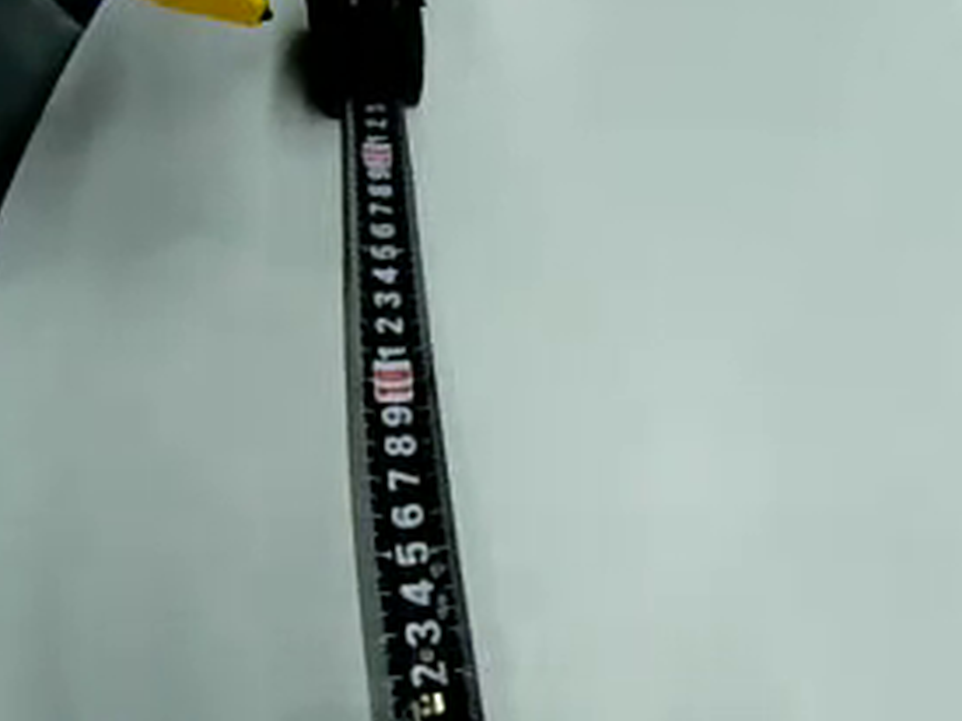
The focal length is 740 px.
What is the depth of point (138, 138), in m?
0.270
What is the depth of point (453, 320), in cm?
21.8
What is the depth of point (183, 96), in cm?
28.3
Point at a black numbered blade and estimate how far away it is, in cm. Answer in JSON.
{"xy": [428, 719], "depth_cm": 14.9}
